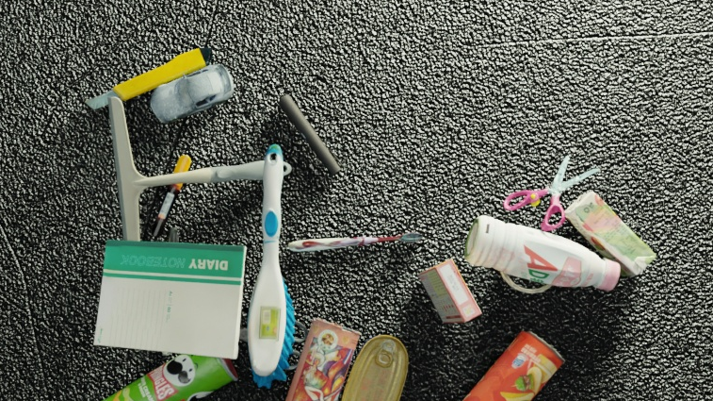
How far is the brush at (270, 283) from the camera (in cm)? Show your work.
Opposite edges: (271, 145), (270, 387)
Physical span parallel to the image plane ≈ 32.6 cm
Span in the image = √((271 - 270)² + (387 - 145)²) = 242 px
Focal length ≈ 860 px
Depth = focal length × physical span / span in the image = 860 × 32.6 / 242 = 115.9 cm
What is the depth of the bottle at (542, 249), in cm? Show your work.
Opposite edges: (468, 238), (619, 278)
Physical span parallel to the image plane ≈ 20.8 cm
Span in the image = √((619 - 468)² + (278 - 238)²) = 156 px
Depth = focal length × physical span / span in the image = 860 × 20.8 / 156 = 114.7 cm
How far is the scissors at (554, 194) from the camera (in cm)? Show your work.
Opposite edges: (592, 168), (548, 232)
Physical span parallel to the image plane ≈ 10.4 cm
Span in the image = √((592 - 548)² + (232 - 168)²) = 78 px
Depth = focal length × physical span / span in the image = 860 × 10.4 / 78 = 114.7 cm
